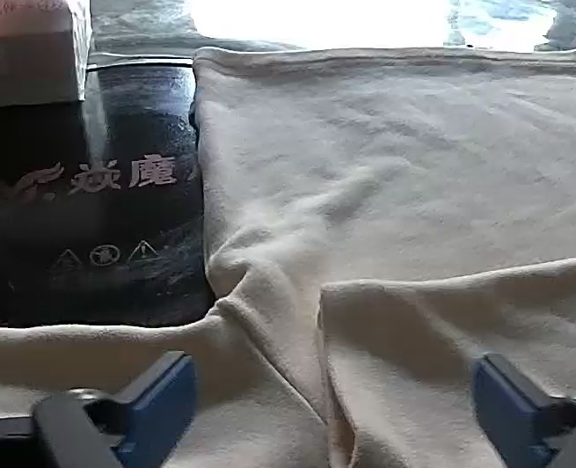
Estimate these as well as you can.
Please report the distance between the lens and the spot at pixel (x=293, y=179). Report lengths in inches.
11.0 in

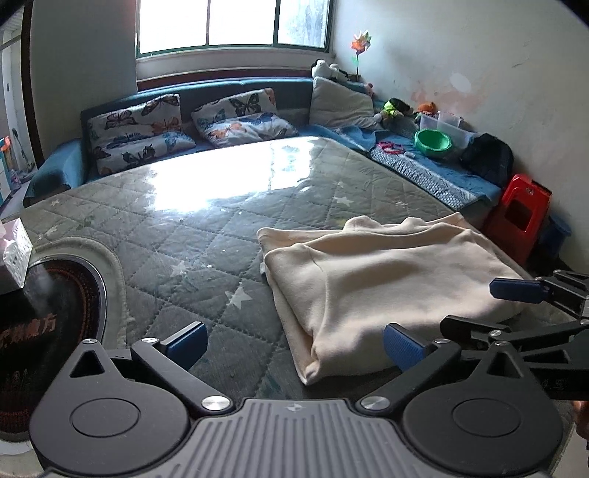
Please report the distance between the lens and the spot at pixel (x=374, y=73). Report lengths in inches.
83.4 in

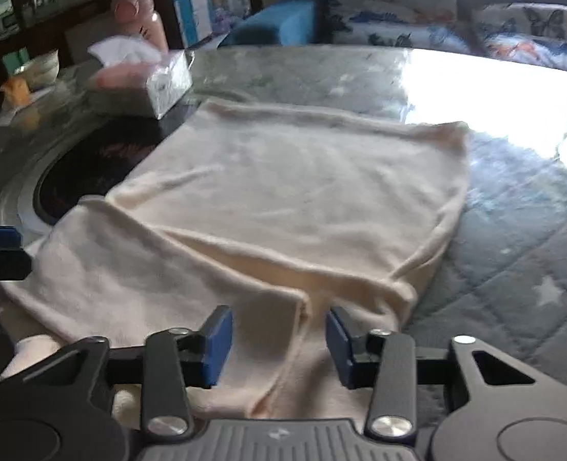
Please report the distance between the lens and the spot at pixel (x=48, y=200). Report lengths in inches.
13.2 in

